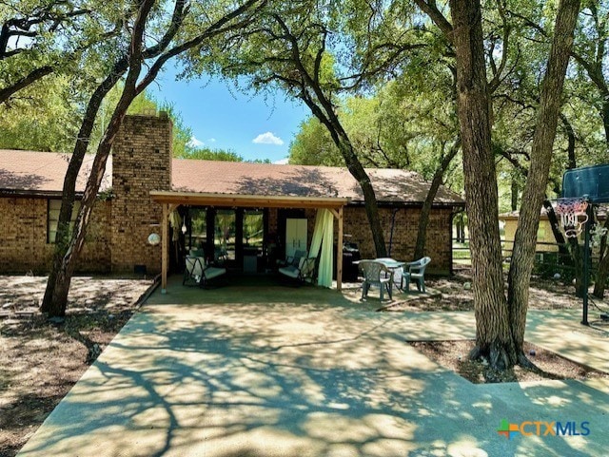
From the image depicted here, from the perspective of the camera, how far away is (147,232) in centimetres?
1245

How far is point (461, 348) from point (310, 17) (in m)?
9.57

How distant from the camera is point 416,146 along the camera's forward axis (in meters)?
25.1

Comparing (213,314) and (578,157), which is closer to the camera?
(213,314)

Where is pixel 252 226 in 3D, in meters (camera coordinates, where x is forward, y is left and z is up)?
(14.42, 1.79, 0.07)

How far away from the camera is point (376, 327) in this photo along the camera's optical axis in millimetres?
7184

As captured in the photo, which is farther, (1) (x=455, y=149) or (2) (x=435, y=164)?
(2) (x=435, y=164)

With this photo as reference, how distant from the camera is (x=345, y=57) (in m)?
12.5

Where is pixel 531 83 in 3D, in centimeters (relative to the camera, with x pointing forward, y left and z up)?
(1138, -617, 396)

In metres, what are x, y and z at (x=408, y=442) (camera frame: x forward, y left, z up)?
(3.38, -0.84, -1.73)

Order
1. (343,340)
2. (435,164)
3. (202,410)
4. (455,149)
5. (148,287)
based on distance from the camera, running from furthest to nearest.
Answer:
(435,164), (455,149), (148,287), (343,340), (202,410)

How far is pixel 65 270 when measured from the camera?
23.4 feet

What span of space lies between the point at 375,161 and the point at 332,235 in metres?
14.9

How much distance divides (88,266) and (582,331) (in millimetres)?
12755

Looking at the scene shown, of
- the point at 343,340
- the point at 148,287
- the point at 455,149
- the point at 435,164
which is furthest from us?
the point at 435,164

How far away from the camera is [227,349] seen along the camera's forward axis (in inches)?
227

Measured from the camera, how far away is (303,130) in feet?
92.1

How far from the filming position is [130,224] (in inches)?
486

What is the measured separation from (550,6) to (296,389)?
11340 mm

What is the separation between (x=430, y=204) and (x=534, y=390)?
9.38 m

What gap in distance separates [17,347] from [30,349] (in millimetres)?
211

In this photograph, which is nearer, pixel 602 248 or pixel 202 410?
pixel 202 410

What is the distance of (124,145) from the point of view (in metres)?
12.3
